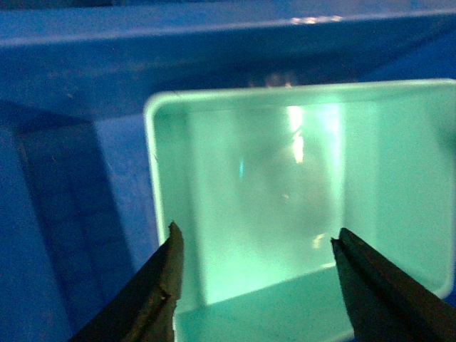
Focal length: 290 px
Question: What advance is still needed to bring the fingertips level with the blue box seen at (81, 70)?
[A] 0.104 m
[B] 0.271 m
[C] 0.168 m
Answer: [A] 0.104 m

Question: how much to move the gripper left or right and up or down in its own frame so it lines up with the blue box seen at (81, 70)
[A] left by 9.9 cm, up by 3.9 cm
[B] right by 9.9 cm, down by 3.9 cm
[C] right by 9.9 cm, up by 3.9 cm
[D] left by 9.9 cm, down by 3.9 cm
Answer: [A] left by 9.9 cm, up by 3.9 cm

